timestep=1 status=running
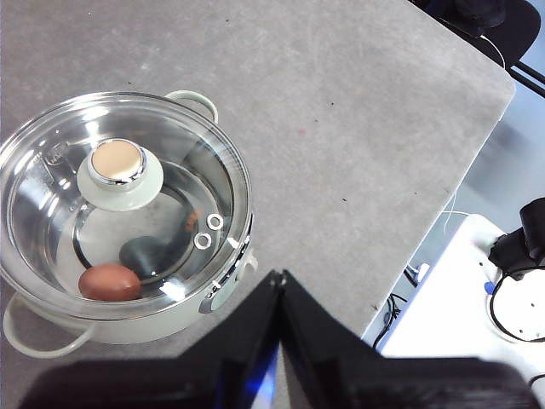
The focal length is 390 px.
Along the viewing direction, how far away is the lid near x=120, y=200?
Around 0.328 metres.
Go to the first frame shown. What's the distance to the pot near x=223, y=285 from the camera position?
Around 0.374 metres.
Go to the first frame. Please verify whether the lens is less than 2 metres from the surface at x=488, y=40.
Yes.
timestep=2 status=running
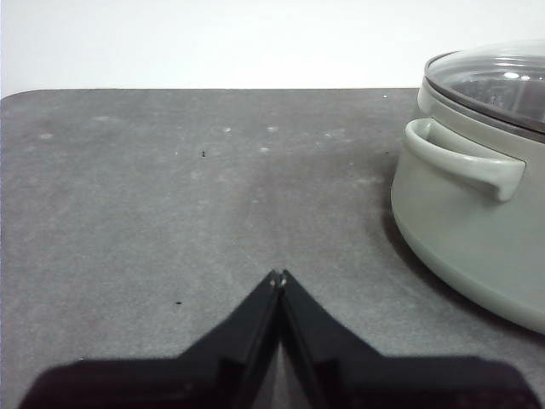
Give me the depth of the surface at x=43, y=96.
Around 0.635 metres.
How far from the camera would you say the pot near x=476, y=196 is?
Around 0.231 metres.
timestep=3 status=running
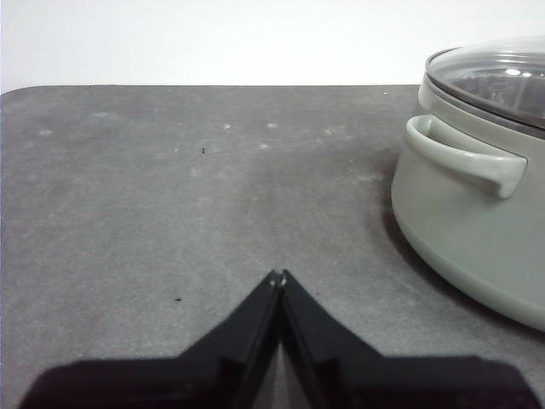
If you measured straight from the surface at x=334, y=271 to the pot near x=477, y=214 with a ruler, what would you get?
Around 0.112 metres.
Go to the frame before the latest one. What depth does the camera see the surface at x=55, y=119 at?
Around 0.553 metres.
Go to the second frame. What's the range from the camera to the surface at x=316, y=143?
Around 0.515 metres.
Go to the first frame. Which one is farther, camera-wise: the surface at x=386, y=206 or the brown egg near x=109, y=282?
The surface at x=386, y=206.
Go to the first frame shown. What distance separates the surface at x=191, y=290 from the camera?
Around 0.339 metres.
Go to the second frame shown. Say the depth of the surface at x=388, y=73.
Around 0.731 metres.
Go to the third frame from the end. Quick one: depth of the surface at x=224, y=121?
Around 0.598 metres.
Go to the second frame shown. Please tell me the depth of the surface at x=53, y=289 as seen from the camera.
Around 0.280 metres.
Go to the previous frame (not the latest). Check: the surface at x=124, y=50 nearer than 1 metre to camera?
Yes.
